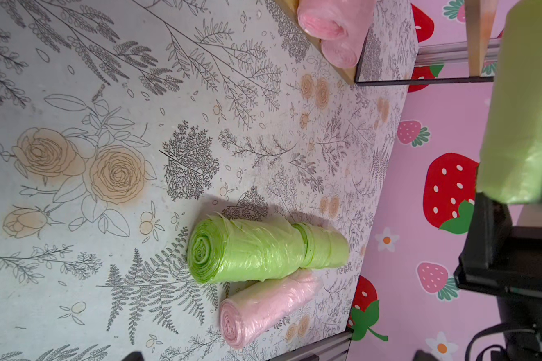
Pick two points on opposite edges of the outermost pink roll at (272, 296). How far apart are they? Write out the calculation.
Actual size ≈ 13.1 cm
Edges: (222, 332), (309, 270)
Size in the image = √((309 - 222)² + (332 - 270)²) = 107 px
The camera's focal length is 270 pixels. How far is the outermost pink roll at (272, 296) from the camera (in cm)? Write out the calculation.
Distance from the camera = focal length · actual size / size in the image = 270 · 13.1 / 107 = 33.1 cm
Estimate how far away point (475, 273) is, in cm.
22.1
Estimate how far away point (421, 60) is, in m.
0.721
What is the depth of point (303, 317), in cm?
47.1
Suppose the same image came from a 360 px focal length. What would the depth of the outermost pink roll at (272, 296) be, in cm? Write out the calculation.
Distance from the camera = focal length · actual size / size in the image = 360 · 13.1 / 107 = 44.1 cm
